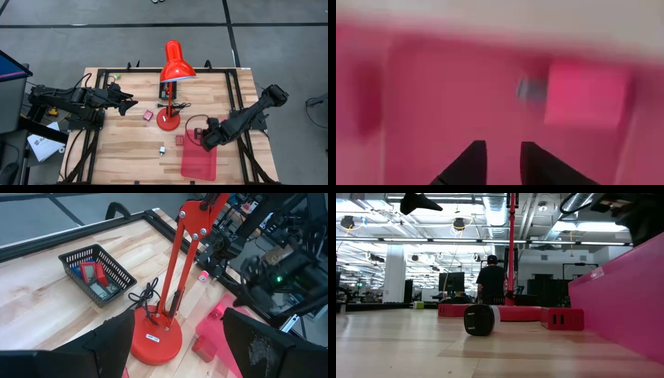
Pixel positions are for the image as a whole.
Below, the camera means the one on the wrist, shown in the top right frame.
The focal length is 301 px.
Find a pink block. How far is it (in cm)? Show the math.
Position in the image: (587, 93)
Opposite edges: (548, 91), (625, 100)
Span in pixels = √((625 - 548)² + (100 - 91)²) = 78 px
Physical span ≈ 3.9 cm
Depth = focal length × physical span / span in pixels = 301 × 3.9 / 78 = 15.0 cm
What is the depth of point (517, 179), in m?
0.21
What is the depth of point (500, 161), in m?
0.21
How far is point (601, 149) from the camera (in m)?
0.19
